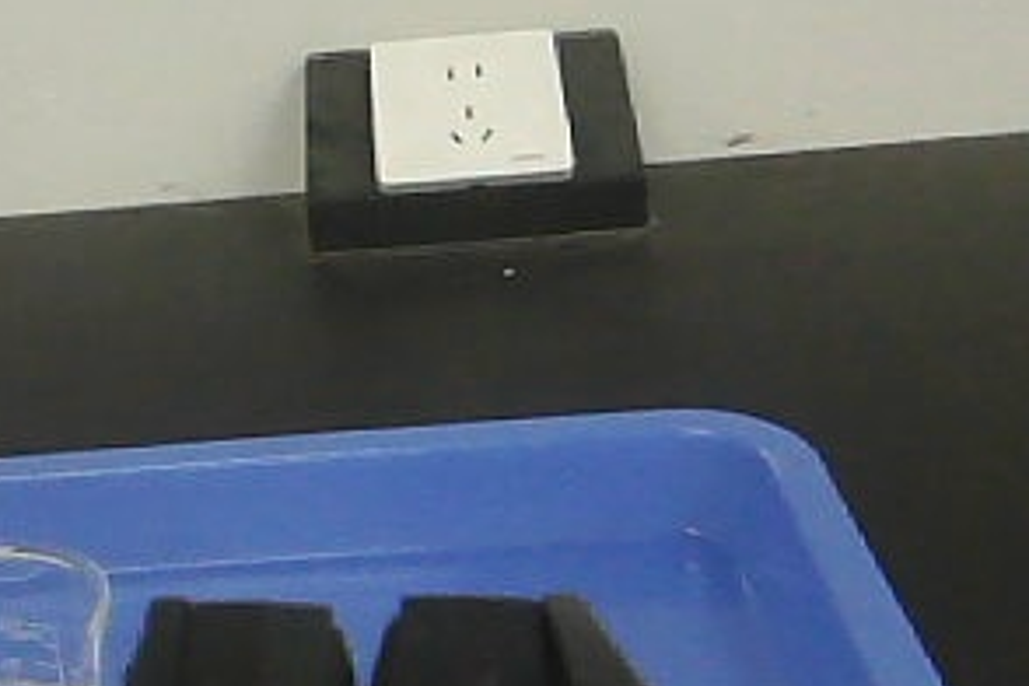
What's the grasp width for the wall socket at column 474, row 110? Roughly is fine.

86 millimetres

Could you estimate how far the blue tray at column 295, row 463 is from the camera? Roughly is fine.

501 millimetres

